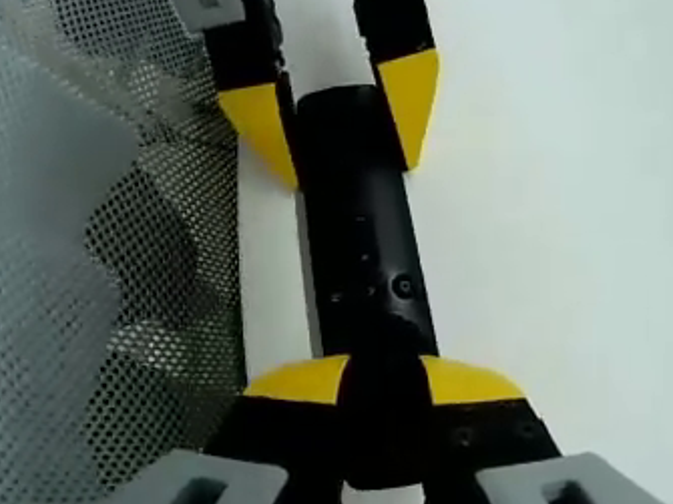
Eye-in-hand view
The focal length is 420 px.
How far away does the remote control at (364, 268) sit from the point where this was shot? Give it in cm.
about 14.4 centimeters
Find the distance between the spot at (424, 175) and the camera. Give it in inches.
about 6.4 inches
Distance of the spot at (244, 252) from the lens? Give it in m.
about 0.168 meters
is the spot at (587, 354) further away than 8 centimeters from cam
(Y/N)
Y
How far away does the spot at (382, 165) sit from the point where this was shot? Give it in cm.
about 15.6 centimeters
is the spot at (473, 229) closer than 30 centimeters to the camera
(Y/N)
Y
